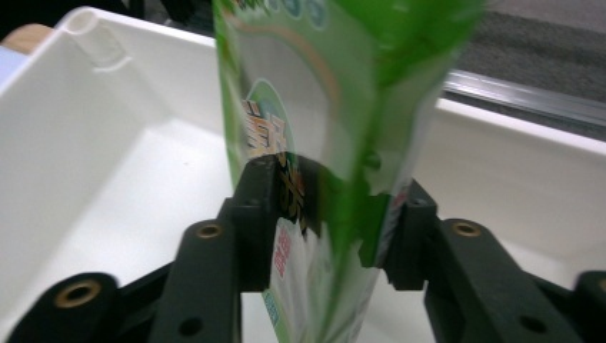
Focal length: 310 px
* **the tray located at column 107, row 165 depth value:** 20 cm
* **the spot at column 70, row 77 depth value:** 17 cm
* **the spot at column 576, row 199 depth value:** 12 cm
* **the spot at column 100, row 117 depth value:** 19 cm
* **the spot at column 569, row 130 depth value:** 90 cm
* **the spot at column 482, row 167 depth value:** 13 cm
